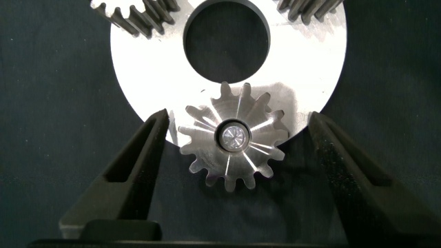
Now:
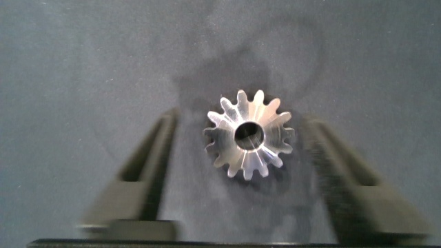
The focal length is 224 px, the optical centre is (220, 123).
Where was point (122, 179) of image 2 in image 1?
on the gripper
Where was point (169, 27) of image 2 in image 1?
out of view
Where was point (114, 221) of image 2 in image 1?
on the gripper
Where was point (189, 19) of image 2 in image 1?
out of view
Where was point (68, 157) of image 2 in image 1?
out of view
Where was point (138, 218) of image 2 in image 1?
on the gripper
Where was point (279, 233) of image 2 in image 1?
out of view
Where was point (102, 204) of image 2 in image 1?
on the gripper
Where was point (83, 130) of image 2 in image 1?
out of view
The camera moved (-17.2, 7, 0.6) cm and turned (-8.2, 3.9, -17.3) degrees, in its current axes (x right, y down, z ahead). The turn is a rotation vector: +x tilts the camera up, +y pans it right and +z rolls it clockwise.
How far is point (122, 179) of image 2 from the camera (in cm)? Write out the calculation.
In image 1: it moves with the camera, so can't triangulate
Estimated depth ≈ 7.8 cm
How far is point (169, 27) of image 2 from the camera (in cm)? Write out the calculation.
In image 1: out of view, so can't triangulate
Estimated depth ≈ 13.7 cm
